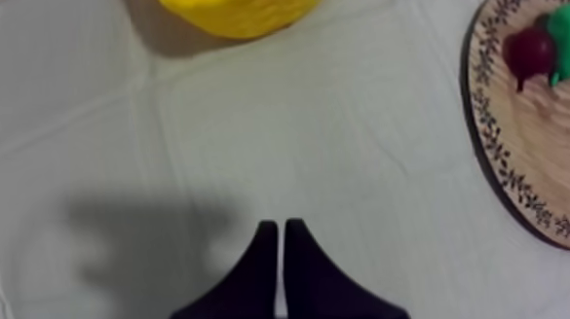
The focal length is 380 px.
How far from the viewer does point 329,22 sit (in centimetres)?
36.1

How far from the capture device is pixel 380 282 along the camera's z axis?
1.044ft

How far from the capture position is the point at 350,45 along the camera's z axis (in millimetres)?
355

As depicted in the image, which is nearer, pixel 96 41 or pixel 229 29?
pixel 229 29

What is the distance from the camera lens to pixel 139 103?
36.0 centimetres

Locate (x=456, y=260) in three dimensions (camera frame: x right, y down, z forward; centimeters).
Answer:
(16.0, 9.4, 31.6)

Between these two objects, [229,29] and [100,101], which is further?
[100,101]

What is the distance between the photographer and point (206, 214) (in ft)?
1.110

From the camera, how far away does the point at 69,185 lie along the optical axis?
0.352 m

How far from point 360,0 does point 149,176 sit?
0.912ft

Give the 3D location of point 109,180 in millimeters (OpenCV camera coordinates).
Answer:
(-176, 21, 350)

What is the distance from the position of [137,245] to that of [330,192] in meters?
0.190

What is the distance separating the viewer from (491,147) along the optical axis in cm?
31.9

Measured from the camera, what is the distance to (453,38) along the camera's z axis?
35.0 centimetres

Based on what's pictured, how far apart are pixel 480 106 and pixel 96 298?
42.6 centimetres

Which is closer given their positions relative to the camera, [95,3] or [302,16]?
[302,16]

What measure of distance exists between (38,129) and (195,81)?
0.653 feet

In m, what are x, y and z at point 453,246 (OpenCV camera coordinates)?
(0.157, 0.081, 0.318)

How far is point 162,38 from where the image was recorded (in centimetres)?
37.0

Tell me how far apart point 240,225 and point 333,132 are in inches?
4.70

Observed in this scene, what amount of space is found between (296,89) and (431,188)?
15.6cm
